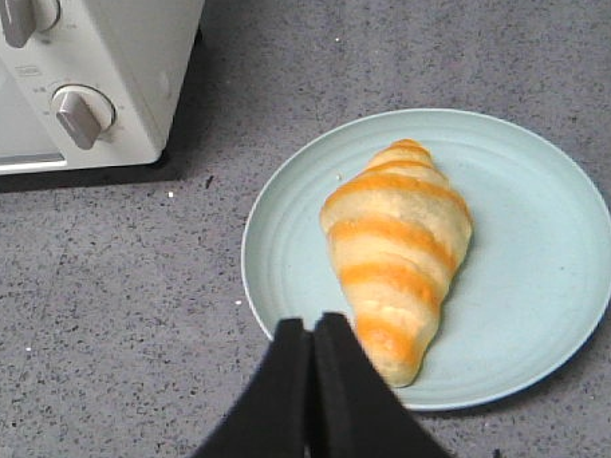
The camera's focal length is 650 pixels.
- What gripper opening do I need for the bread? No need to be exact.
- About 7 cm.
